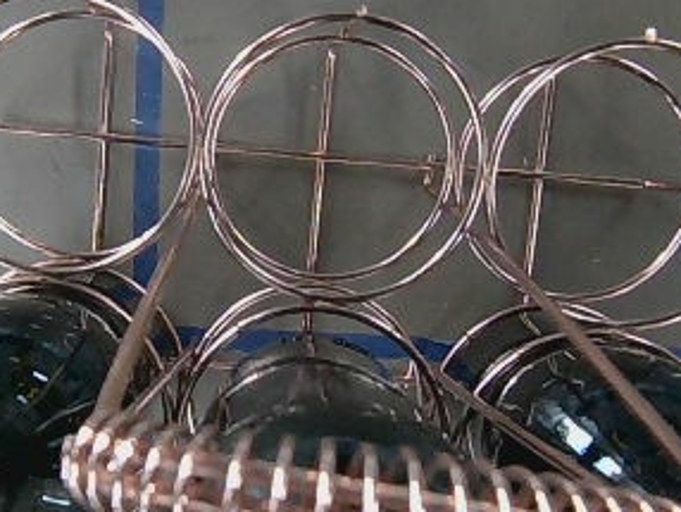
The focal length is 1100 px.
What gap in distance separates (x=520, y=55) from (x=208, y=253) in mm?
147

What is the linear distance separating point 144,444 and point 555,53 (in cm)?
34.6

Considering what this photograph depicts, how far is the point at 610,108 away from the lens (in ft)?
1.478

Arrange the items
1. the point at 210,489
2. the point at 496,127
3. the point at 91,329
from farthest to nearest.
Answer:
the point at 496,127 > the point at 91,329 > the point at 210,489

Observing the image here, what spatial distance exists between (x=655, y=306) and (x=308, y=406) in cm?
27.6

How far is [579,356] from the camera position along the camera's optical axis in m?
0.325

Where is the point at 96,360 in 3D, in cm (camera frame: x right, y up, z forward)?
(-6.6, -2.8, 29.5)

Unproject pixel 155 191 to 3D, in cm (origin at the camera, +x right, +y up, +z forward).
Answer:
(-7.5, 2.6, 44.5)

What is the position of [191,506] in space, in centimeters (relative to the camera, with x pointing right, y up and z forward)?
(-1.8, -3.1, 13.2)

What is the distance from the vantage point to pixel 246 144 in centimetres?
44.4

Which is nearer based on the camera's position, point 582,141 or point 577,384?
point 577,384

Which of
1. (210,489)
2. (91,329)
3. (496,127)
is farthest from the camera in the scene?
(496,127)

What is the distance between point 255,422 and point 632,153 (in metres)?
0.291

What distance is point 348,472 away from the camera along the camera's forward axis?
5.53 inches

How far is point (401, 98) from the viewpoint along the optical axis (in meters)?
0.446

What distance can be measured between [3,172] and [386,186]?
15.5 cm

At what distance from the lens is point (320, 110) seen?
0.444m

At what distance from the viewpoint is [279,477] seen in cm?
13.5

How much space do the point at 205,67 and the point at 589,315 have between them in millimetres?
181

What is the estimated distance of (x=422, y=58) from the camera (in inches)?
17.52

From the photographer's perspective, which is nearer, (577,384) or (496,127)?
(577,384)

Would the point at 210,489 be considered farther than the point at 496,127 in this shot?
No

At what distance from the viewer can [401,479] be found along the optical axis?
14.1 centimetres
